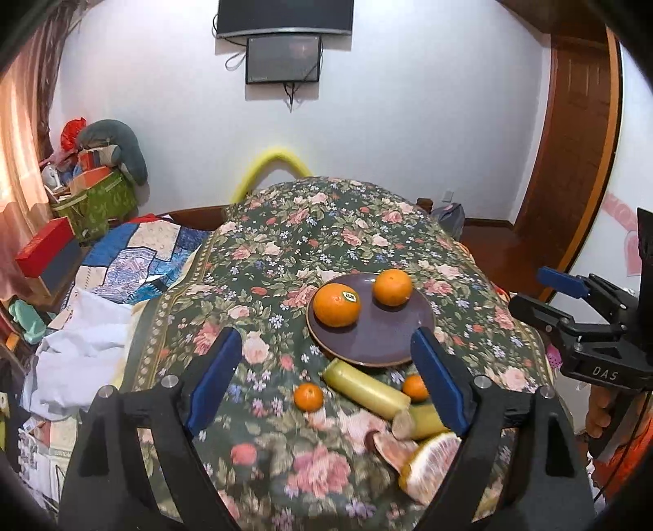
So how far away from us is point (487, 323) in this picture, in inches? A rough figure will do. ~15in.
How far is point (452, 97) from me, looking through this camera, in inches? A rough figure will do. ~50in.
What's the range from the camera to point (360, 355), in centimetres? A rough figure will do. ~31cm.
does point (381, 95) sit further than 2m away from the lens Nope.
